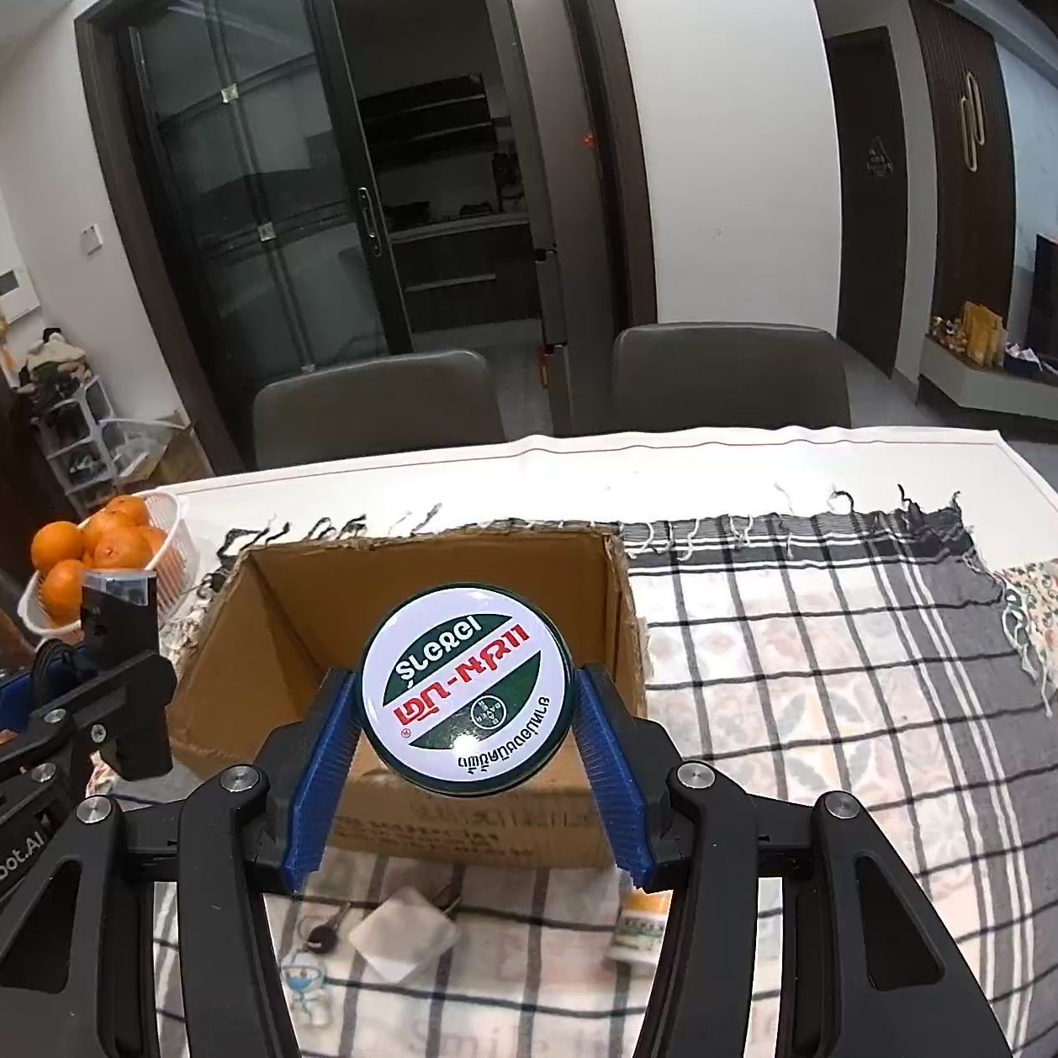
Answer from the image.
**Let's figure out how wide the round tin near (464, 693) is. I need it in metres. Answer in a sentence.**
Measured across, the round tin near (464, 693) comes to 0.043 m.

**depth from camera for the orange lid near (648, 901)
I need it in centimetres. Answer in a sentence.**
The distance between the lens and the orange lid near (648, 901) is 21.2 cm.

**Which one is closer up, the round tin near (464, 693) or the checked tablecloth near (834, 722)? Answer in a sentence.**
Of the round tin near (464, 693) and the checked tablecloth near (834, 722), the lower depth value goes to the round tin.

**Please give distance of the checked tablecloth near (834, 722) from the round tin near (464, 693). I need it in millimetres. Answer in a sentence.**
The checked tablecloth near (834, 722) and the round tin near (464, 693) sit about 344 mm from each other.

